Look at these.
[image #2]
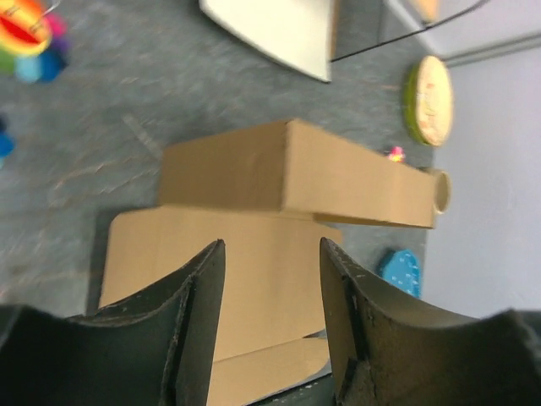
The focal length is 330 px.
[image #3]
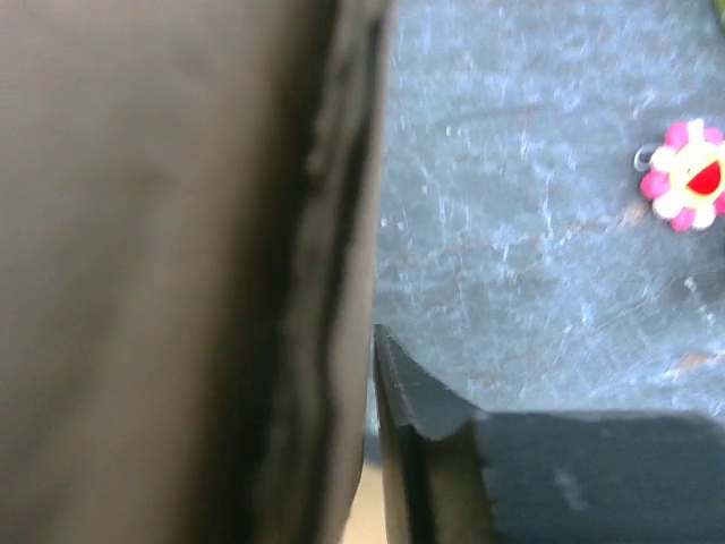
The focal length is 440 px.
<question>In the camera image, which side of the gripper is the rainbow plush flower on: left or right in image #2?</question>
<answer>left</answer>
